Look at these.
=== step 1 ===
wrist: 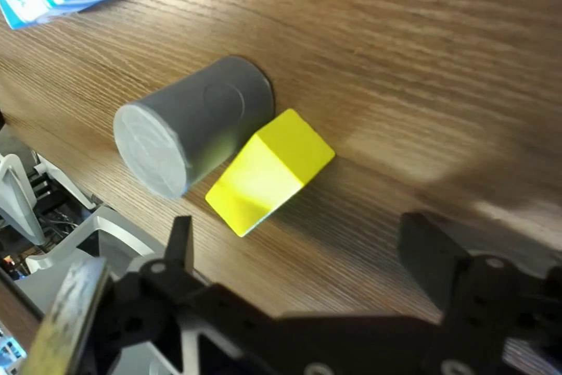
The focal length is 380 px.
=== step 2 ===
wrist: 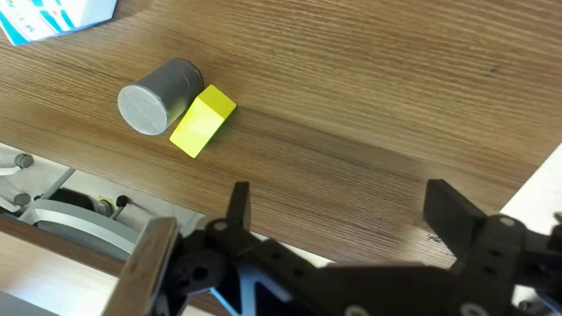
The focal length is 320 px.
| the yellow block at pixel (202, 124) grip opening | 30 mm. |
